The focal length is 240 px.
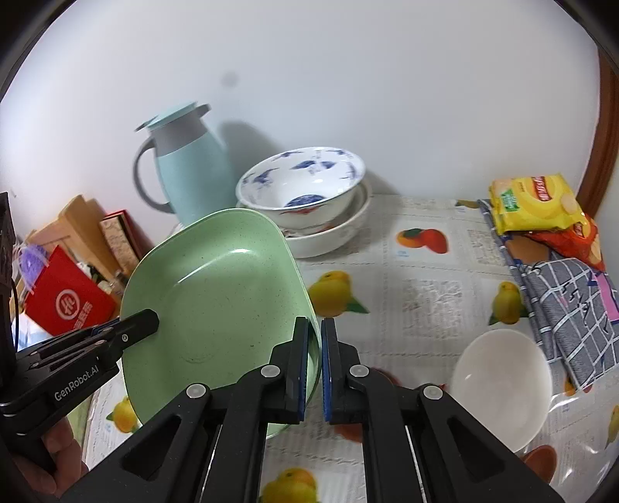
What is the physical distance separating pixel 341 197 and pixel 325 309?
133mm

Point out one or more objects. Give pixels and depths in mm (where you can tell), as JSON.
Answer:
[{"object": "yellow snack packet", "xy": [538, 203]}, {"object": "counter", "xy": [433, 286], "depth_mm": 278}, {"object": "blue-patterned bowl", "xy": [302, 186], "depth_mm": 389}, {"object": "wider white bowl", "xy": [337, 232], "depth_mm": 278}, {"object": "grey checked cloth", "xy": [573, 313]}]

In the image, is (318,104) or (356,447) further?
(318,104)

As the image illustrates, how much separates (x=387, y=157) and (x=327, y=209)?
193mm

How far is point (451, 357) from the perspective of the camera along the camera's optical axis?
0.713 ft

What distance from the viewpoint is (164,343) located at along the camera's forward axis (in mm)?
140

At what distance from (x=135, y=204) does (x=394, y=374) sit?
2.403 feet

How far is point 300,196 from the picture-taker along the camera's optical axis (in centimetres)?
38.7

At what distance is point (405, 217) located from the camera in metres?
0.372

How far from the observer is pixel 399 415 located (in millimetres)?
54

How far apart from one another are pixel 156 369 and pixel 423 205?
0.441 m

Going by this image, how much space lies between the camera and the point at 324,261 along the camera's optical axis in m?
0.330

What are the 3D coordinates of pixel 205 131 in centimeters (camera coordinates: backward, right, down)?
(-29.4, -16.5, -20.0)

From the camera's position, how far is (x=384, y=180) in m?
0.411

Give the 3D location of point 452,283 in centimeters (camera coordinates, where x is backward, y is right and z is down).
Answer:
(-27.6, 18.3, 2.6)

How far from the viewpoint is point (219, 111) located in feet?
1.119

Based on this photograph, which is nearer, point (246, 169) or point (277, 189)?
point (277, 189)

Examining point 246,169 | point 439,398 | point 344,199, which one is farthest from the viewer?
point 246,169
